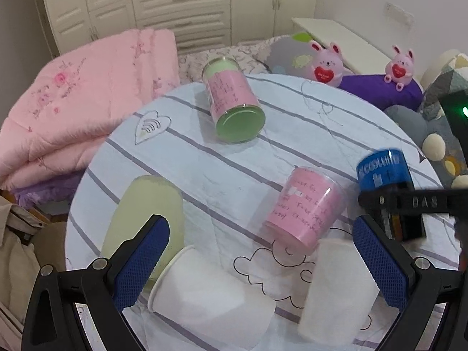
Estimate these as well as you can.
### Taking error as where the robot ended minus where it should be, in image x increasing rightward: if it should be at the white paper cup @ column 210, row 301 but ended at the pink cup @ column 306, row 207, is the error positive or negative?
positive

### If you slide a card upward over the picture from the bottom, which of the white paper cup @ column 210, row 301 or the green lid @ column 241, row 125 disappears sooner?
the white paper cup

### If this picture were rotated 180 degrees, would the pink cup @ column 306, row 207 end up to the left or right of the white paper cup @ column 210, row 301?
left

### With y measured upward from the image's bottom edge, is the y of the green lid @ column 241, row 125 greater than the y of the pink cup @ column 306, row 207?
yes

